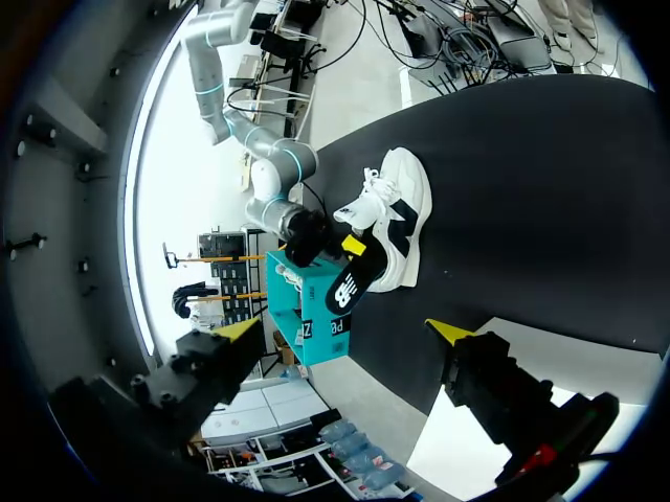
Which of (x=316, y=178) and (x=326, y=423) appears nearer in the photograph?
(x=316, y=178)

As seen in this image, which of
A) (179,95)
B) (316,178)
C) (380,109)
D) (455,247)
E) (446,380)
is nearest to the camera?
(446,380)

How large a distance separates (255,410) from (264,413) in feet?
0.451

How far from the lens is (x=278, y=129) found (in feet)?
10.532

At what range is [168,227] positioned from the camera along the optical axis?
2.466 m

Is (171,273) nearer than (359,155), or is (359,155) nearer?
(359,155)

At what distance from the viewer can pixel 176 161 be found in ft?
7.781

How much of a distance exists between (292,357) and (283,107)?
13.563ft

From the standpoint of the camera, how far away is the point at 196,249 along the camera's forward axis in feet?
8.994

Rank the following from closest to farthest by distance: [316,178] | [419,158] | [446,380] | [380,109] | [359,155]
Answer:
[446,380] → [419,158] → [359,155] → [316,178] → [380,109]

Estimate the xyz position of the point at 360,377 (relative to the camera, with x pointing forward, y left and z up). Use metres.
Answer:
(1.921, -0.204, -1.316)

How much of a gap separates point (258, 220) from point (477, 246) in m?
0.505

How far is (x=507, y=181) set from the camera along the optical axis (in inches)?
10.17

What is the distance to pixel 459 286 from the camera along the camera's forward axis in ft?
1.143

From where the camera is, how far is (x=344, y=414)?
2.201 meters

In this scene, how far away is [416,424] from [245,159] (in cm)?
360.5

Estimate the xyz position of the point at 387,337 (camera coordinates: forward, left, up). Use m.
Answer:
(0.511, -0.119, -0.230)

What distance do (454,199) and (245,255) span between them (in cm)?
278.6

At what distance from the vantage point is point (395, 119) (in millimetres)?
450

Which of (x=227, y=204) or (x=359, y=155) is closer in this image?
(x=359, y=155)

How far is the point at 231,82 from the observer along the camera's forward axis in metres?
2.161

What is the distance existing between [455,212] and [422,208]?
6.5 centimetres

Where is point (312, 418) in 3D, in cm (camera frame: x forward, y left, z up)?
(219.0, 36.0, -224.8)
